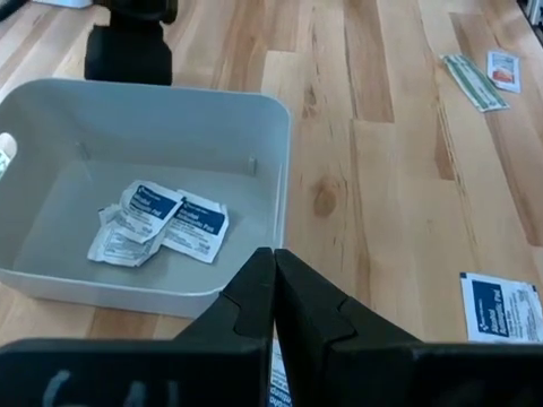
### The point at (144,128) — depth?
about 27.6 cm

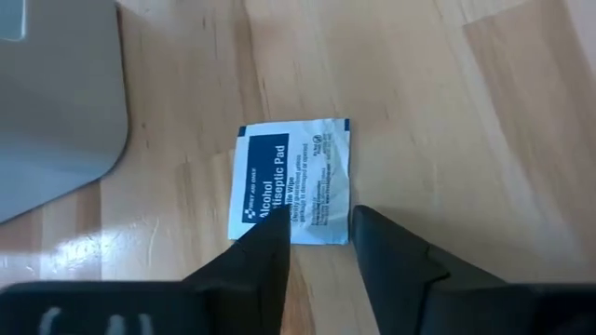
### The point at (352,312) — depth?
about 10.3 cm

